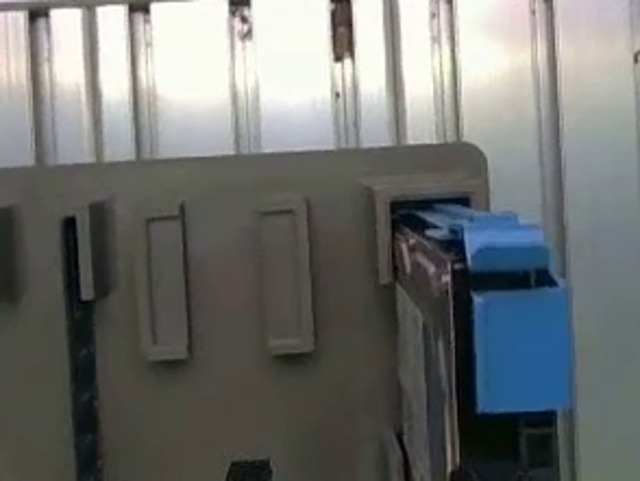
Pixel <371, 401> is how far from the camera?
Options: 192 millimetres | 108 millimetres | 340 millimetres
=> 340 millimetres
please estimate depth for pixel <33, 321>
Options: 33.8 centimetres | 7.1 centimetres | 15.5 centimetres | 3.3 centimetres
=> 33.8 centimetres
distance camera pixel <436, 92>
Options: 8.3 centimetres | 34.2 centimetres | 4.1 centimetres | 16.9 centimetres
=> 34.2 centimetres
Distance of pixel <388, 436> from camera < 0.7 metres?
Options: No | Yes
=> Yes
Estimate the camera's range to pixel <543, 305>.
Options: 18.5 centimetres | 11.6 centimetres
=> 18.5 centimetres
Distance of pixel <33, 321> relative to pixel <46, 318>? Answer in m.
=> 0.005 metres.
